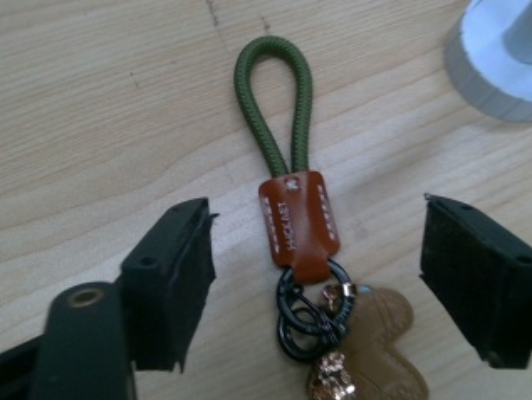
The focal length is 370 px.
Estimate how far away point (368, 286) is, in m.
0.136
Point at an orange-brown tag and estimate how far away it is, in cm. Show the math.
Location: (302, 239)
Edges: (287, 174), (313, 280)
Span in the image = sqrt((313 - 287)**2 + (280 - 174)**2) = 109 px
Physical span ~ 4.0 cm
Depth = focal length * physical span / span in the image = 370 * 4.0 / 109 = 13.6 cm
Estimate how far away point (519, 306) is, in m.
0.070
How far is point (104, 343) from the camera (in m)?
0.055
